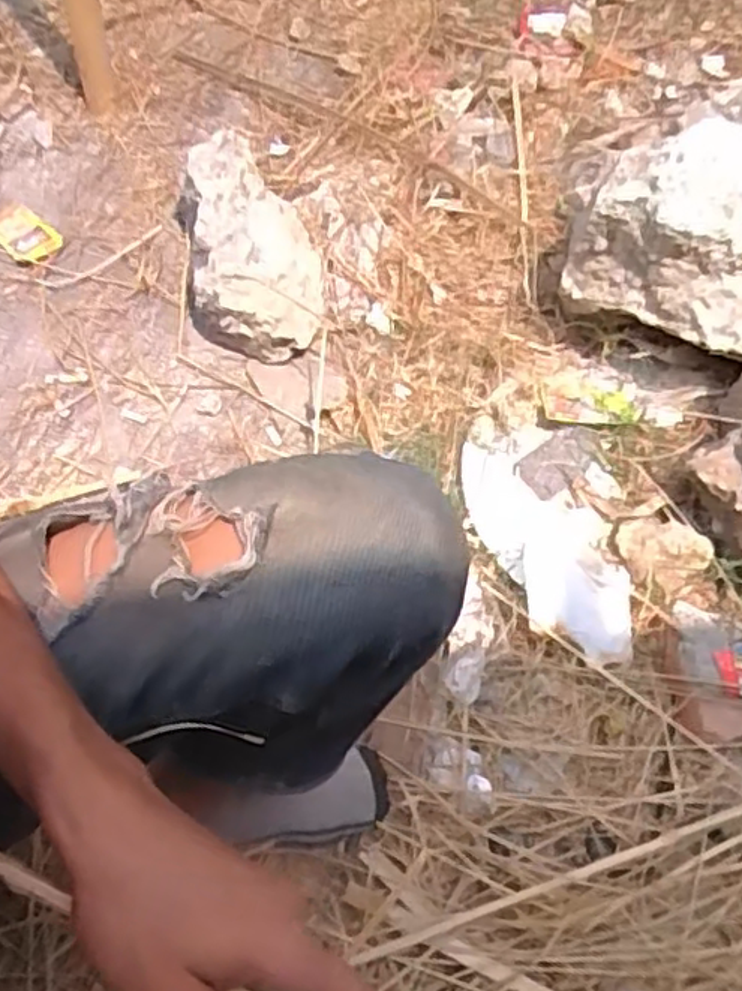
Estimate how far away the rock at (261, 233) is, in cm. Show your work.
Opposite edges: (237, 133), (265, 364)
Physical size ≈ 29.6 cm
Apparent size = √((265 − 237)² + (364 − 133)²) = 233 px
Focal length ≈ 870 px
Depth = focal length × physical size ÷ apparent size = 870 × 29.6 ÷ 233 = 110.5 cm
